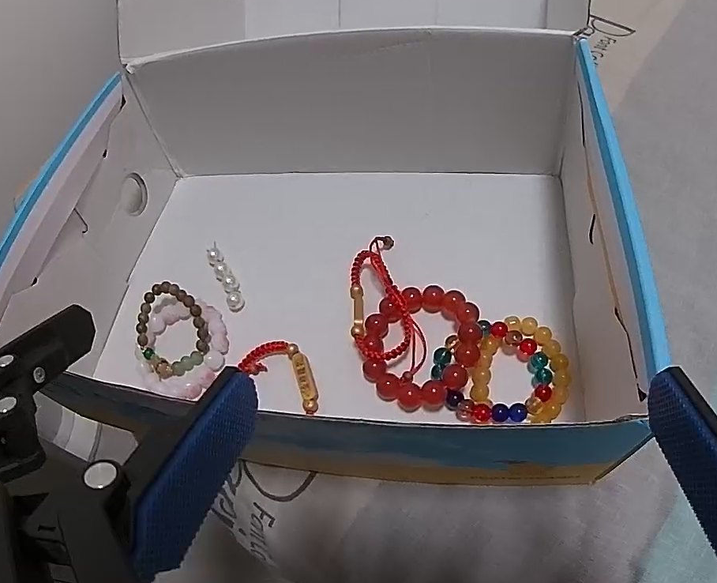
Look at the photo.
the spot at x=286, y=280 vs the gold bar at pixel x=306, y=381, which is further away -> spot at x=286, y=280
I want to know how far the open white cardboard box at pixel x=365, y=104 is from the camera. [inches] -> 12.6
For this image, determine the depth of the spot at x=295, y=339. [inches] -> 12.0
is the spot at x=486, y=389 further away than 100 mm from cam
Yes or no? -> Yes.
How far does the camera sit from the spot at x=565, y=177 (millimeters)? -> 306
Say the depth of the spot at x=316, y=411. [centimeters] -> 27.6
